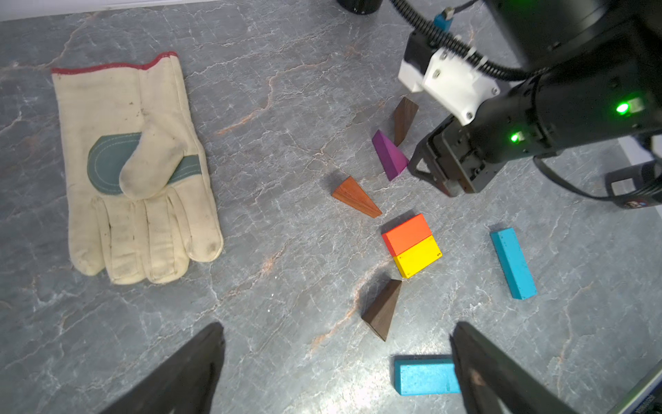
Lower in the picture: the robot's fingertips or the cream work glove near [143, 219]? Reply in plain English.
In the picture, the robot's fingertips appear lower than the cream work glove near [143, 219].
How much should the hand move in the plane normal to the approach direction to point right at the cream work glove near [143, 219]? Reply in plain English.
It's 20.1 cm to the left and 3.6 cm down.
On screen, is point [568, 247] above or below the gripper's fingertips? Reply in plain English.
Point [568, 247] appears above the gripper's fingertips in the photo.
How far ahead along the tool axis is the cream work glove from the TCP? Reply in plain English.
15.0 cm in the pointing direction.
